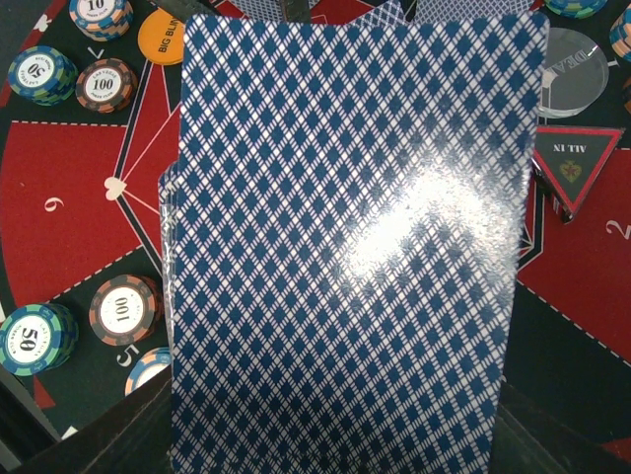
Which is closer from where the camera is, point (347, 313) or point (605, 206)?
point (347, 313)

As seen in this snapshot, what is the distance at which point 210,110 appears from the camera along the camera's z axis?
67 millimetres

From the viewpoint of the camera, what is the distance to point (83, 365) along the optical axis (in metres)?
0.232

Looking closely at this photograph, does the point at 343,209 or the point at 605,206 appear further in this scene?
the point at 605,206

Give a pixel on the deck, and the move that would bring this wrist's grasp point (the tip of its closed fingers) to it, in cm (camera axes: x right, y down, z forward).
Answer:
(345,247), offset (0.3, -3.2, -3.0)

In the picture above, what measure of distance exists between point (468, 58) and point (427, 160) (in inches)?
0.69

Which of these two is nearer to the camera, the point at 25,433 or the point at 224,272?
the point at 224,272

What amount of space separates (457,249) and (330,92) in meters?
0.034

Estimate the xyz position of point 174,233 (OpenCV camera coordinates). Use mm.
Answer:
(-25, -1, 71)

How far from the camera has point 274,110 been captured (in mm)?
67

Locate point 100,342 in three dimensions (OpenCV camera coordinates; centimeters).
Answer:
(-12.9, 6.4, 23.4)

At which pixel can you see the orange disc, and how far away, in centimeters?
[162, 37], 27.5 centimeters

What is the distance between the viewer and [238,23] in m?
0.065

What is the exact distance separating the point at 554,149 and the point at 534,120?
0.204 metres

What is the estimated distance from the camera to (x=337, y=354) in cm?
6.6

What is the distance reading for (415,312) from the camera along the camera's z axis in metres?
0.063

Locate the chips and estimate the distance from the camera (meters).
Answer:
(123, 309), 0.221 meters

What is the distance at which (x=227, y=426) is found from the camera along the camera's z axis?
7.3cm

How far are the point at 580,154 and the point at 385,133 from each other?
222 millimetres

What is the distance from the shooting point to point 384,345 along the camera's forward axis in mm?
65

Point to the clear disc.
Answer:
[575,63]
